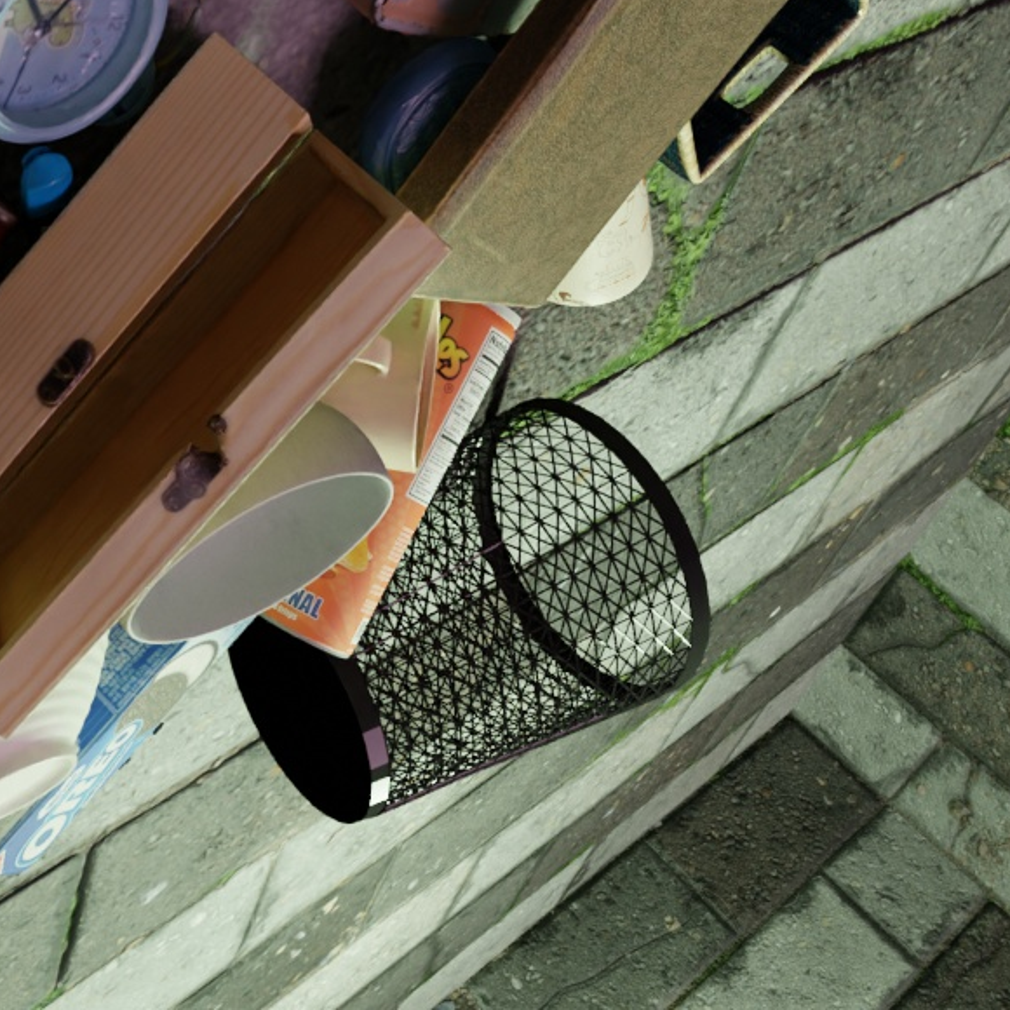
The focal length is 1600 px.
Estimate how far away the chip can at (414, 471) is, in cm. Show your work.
Edges: (461, 301), (284, 631)
Physical span across the view ≈ 20.8 cm
Span in pixels = sqrt((461 - 284)^2 + (631 - 301)^2) = 374 px
Depth = focal length * physical span / span in pixels = 1600 * 20.8 / 374 = 89.0 cm
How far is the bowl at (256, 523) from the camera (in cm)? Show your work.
Edges: (355, 422), (147, 644)
Physical span across the view ≈ 13.3 cm
Span in pixels = sqrt((355 - 147)^2 + (644 - 422)^2) = 304 px
Depth = focal length * physical span / span in pixels = 1600 * 13.3 / 304 = 70.0 cm
